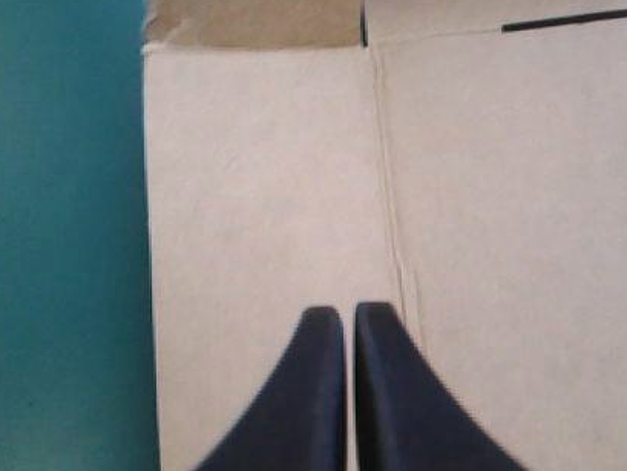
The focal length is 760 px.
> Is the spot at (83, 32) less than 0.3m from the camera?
nope
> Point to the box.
(594, 263)
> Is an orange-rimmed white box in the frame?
nope
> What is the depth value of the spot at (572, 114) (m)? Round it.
Estimated at 0.35m.
